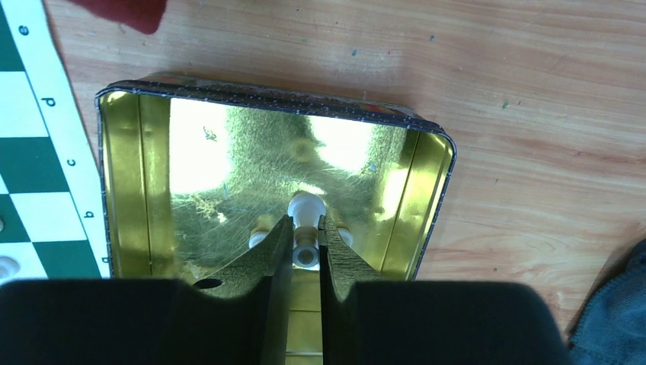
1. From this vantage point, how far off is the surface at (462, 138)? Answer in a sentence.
The surface at (462, 138) sits about 21.6 centimeters away.
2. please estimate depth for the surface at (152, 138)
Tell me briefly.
19.5 centimeters.
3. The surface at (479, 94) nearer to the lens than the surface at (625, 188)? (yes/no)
Yes.
